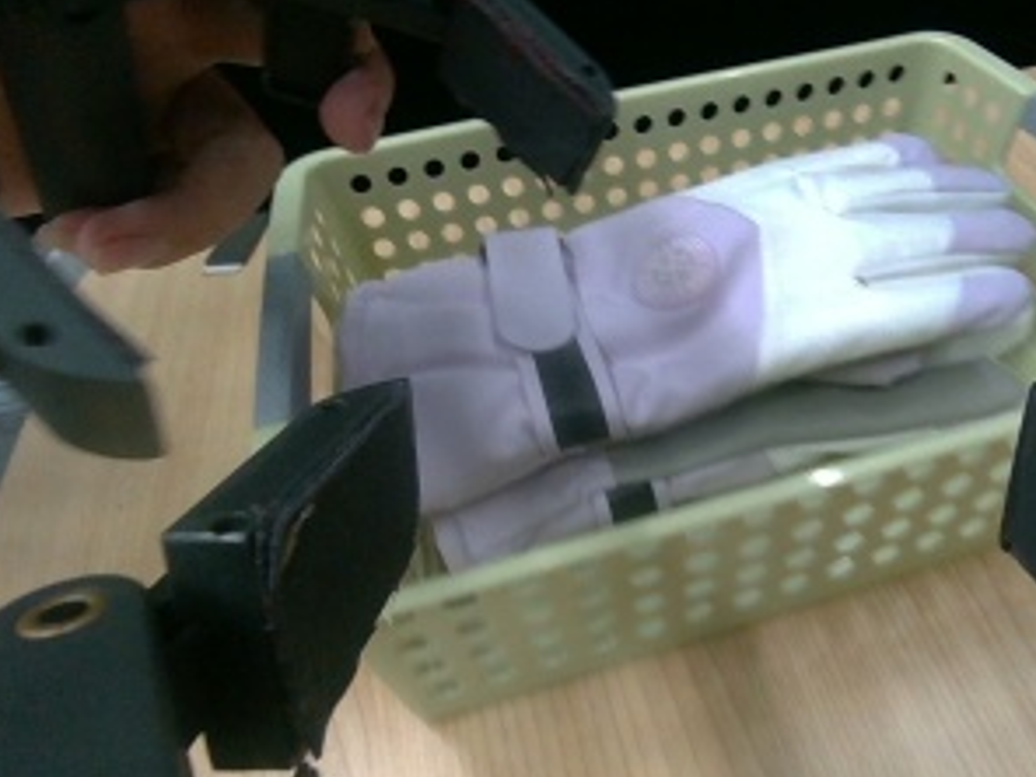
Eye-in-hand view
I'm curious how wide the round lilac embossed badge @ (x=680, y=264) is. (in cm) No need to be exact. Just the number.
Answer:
3
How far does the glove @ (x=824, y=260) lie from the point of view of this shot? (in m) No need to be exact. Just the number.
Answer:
0.25
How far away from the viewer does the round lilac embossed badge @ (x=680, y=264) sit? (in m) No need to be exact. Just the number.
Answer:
0.25
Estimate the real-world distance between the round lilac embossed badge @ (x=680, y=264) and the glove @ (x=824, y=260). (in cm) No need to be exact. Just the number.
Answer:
5
